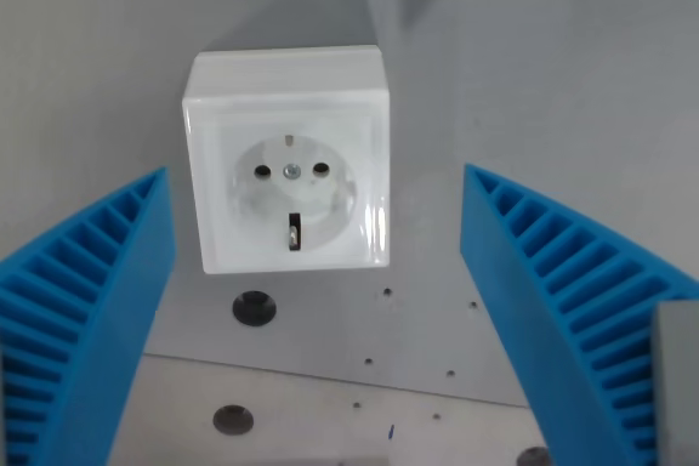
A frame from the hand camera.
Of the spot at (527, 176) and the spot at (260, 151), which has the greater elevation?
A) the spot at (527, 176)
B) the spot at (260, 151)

B

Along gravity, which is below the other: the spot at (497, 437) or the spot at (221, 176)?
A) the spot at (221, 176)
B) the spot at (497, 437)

B

